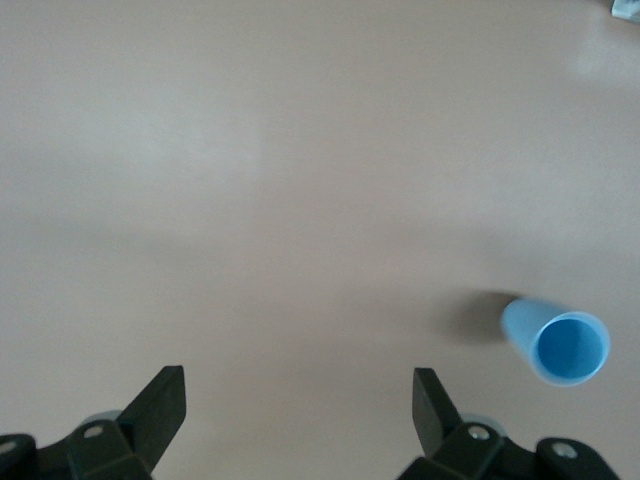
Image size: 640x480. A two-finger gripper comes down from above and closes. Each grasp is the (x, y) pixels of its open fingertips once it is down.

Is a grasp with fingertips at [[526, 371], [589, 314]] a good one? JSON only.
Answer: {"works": true}

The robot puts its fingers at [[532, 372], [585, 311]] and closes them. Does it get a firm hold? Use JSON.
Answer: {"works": true}

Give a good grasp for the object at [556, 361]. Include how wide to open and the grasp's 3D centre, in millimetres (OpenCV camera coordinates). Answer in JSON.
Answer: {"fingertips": [[532, 374], [585, 309]], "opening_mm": 90, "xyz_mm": [255, 106, 417]}

